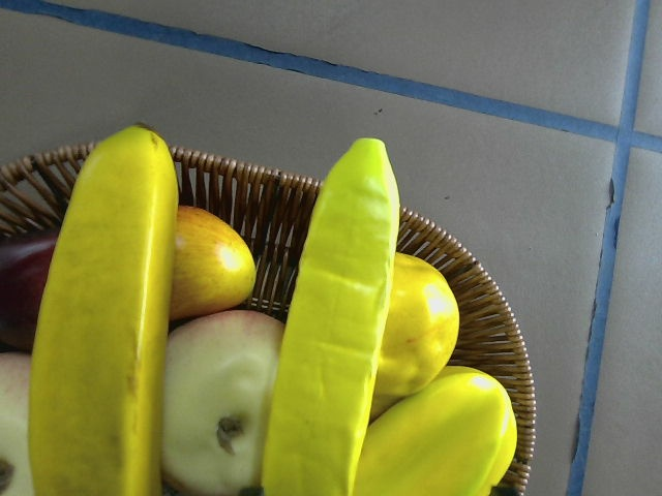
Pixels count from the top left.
Input: Ranking point (137, 192) and point (493, 29) by distance from the camera, which comes out farther?
Output: point (493, 29)
Input: Tell me how far into the scene the lemon at (419, 319) sits, measured from the camera.
Output: 195 millimetres
Input: How far are the lemon at (419, 319) and point (480, 225) from each other?
Output: 116 millimetres
Input: Estimate the real-world distance between point (564, 135) and point (137, 192).
Output: 253 millimetres
Input: closest to cam between point (564, 135) and point (87, 316)?
Output: point (87, 316)
Input: Which is closer to where the photo was taken from, point (480, 225) or point (33, 318)?
Output: point (33, 318)
Input: At what distance from the camera does point (324, 134) appear?
Output: 276 millimetres
Input: What's the length of the vector from point (493, 29) to point (87, 316)?
Output: 273 millimetres
